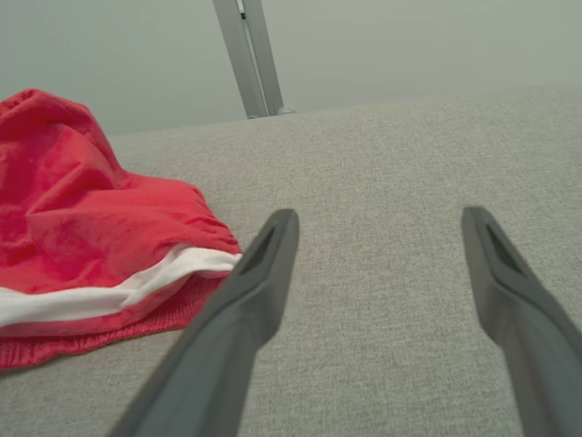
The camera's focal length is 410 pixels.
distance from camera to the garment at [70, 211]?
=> Roughly 248mm.
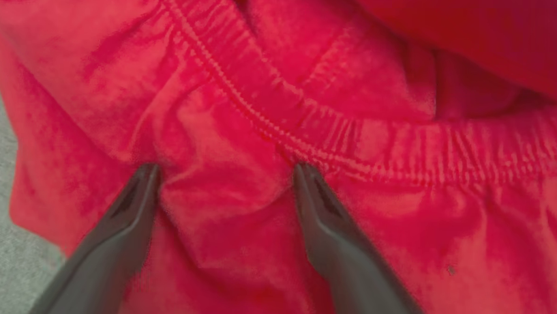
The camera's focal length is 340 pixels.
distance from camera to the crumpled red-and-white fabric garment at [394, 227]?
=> Roughly 97mm.
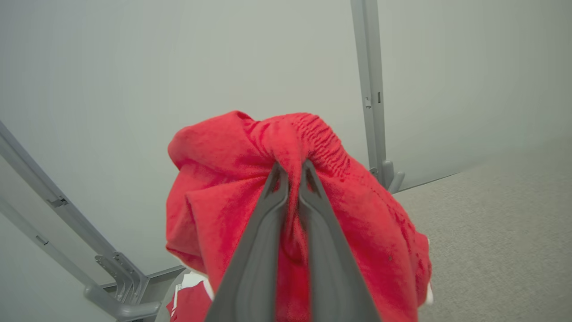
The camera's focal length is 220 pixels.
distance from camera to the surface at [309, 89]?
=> Roughly 614mm.
